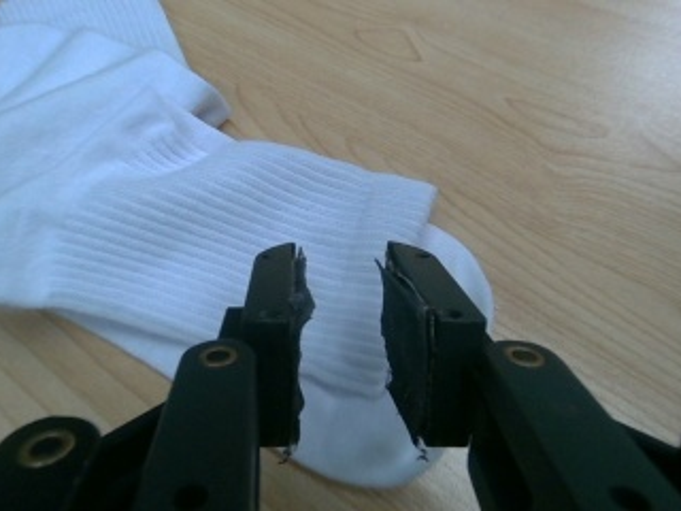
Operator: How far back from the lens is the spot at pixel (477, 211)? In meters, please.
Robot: 0.160 meters
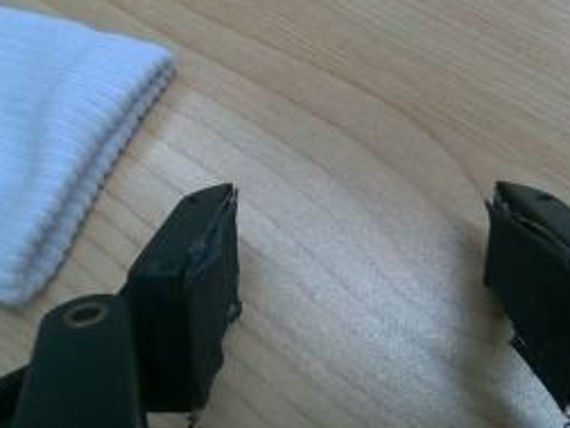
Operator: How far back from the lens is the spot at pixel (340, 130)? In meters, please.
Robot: 0.124 meters
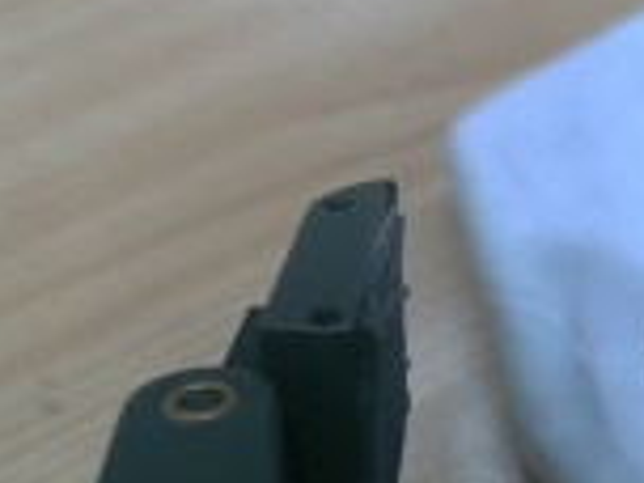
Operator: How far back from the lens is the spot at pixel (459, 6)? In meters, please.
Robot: 0.170 meters
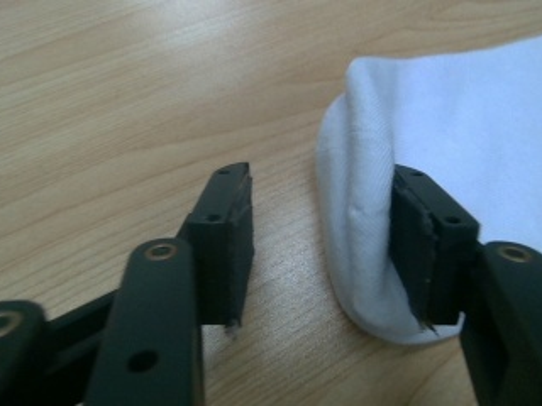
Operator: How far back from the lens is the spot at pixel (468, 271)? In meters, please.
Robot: 0.072 meters
